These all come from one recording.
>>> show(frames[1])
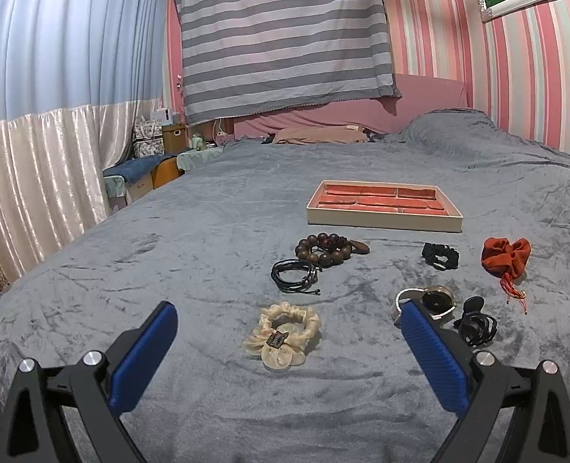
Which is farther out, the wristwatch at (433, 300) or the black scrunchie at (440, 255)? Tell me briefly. The black scrunchie is more distant.
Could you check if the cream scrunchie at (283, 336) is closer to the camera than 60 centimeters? Yes
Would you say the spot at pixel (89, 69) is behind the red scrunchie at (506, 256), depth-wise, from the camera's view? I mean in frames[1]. Yes
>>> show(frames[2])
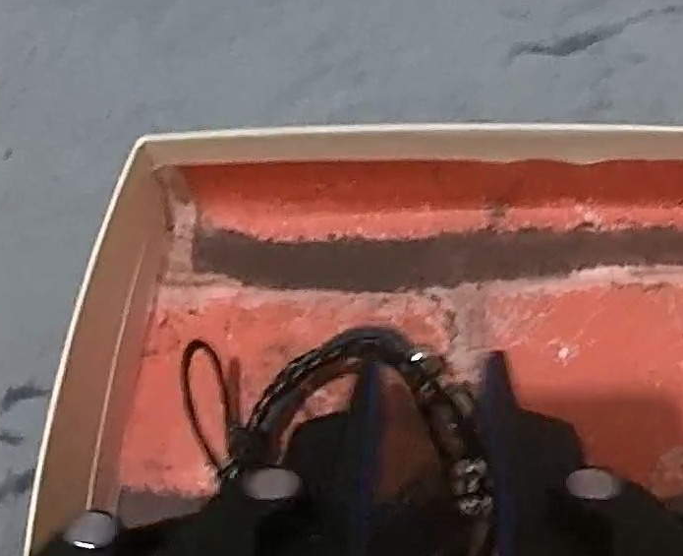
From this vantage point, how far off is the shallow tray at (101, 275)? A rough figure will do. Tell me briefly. Roughly 15 centimeters from the viewpoint.
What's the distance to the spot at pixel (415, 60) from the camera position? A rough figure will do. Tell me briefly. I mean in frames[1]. That's 177 centimeters.
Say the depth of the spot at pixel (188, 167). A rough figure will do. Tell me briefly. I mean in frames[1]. Estimated at 207 centimeters.
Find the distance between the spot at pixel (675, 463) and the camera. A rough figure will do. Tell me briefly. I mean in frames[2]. Roughly 13 centimeters.
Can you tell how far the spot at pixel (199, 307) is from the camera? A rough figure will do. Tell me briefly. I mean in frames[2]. Around 18 centimeters.
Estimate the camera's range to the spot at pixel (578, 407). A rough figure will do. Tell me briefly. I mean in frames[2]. I'd estimate 15 centimeters.
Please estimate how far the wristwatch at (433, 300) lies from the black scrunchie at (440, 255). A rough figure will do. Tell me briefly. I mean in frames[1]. It's about 15 centimeters.
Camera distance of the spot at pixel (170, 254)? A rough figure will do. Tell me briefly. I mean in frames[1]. Close to 47 centimeters.
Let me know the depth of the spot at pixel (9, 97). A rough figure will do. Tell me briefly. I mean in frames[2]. 25 centimeters from the camera.
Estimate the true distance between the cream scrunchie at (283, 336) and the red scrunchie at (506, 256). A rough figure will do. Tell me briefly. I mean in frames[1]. Estimated: 35 centimeters.
